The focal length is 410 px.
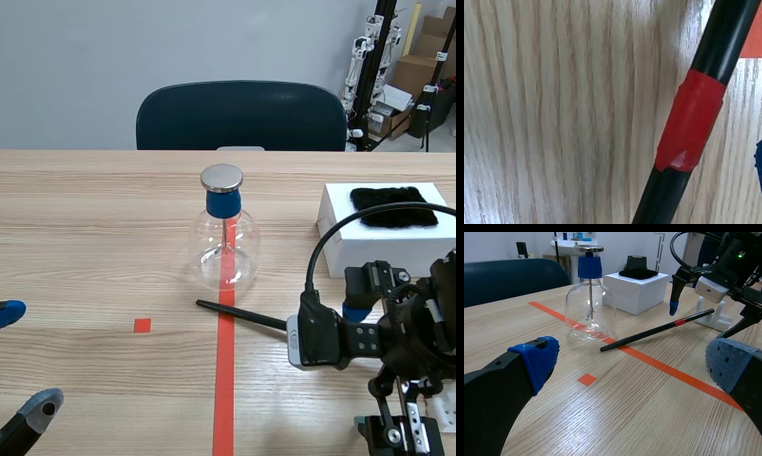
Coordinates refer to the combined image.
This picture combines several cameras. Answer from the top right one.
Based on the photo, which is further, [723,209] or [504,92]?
[723,209]

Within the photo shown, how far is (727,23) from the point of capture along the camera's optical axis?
10.1cm

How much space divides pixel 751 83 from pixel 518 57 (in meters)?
0.077

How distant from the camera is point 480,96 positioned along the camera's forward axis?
0.396 ft

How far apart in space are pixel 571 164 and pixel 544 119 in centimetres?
1.9

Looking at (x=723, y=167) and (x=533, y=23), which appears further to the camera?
(x=723, y=167)

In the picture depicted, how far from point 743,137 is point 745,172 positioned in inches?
0.63

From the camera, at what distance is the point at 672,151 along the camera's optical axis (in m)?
0.112

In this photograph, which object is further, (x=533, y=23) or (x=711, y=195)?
(x=711, y=195)

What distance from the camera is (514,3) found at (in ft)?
0.367

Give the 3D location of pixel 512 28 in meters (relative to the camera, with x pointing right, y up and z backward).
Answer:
(-0.028, 0.023, -0.115)

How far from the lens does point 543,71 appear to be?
0.399 ft

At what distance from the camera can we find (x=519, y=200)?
0.139 meters

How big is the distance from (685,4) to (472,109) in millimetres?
70

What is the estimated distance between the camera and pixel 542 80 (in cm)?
12.3

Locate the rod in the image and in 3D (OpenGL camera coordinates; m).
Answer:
(688, 121), at (0.020, -0.003, -0.109)

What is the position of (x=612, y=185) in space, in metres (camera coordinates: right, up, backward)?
(0.000, -0.026, -0.144)

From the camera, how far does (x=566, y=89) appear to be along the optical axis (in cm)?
12.5
